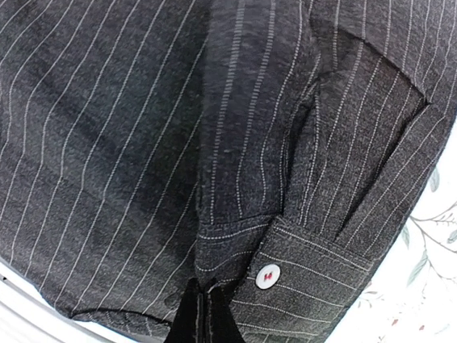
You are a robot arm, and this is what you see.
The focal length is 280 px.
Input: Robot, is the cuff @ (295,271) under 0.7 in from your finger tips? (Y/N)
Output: N
